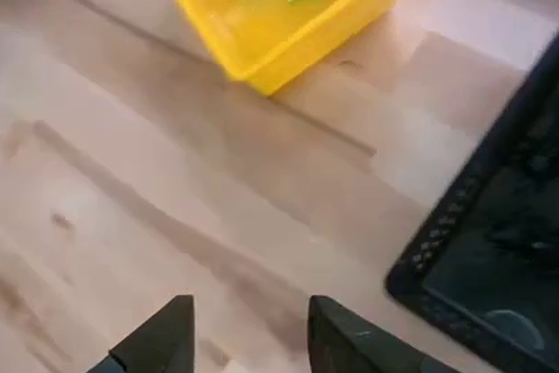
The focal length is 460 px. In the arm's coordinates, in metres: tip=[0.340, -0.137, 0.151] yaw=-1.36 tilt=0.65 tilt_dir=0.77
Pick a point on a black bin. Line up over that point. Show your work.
Black bin: pixel (555, 234)
Spot straight below the gripper: (342, 329)
Offset right in the picture ≈ 0.105 m
Offset up in the picture ≈ 0.046 m
Picture right, in the arm's axes = (cos(yaw), sin(yaw)) = (cos(-1.36), sin(-1.36)) = (0.209, -0.978)
Picture up, in the arm's axes = (-sin(yaw), cos(yaw)) = (0.978, 0.209)
Move = offset right × picture right + offset up × picture up = 0.105 × (0.209, -0.978) + 0.046 × (0.978, 0.209) = (0.067, -0.093) m
New position = tip + move = (0.340, -0.137) + (0.067, -0.093) = (0.407, -0.230) m
Distance to move = √(0.067² + (-0.093)²) = 0.115 m
Lined up already (within 0.02 m)? 0.115 ≥ 0.02, so no
